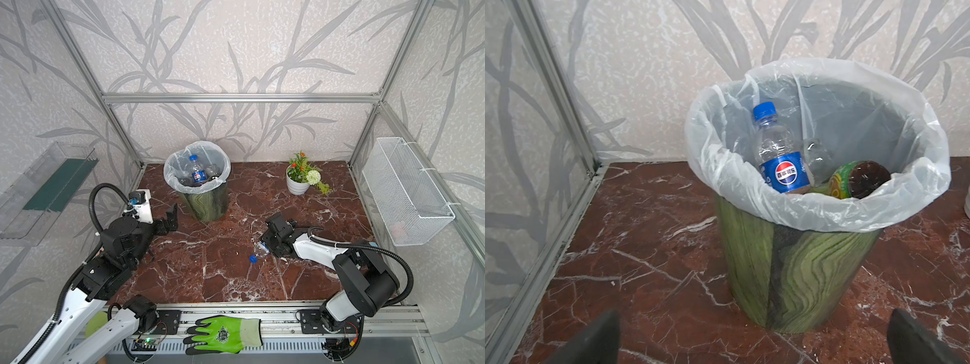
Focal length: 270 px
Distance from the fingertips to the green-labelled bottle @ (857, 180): 22.9 cm.
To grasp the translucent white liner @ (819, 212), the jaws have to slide right.
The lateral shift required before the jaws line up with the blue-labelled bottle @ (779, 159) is 3.7 cm to the right.
